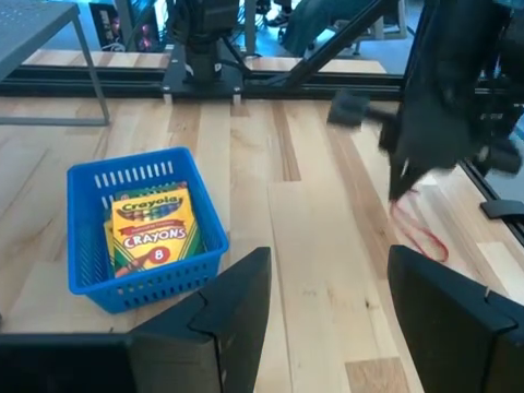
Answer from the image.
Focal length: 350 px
Estimate from the photo: is the blue basket located at x=88, y=262 more than 100 mm from the gripper's fingertips in a straight line? Reply YES or NO.
YES
Is the crayon box located at x=153, y=228 currently to the left of your hand? Reply YES or NO.
YES
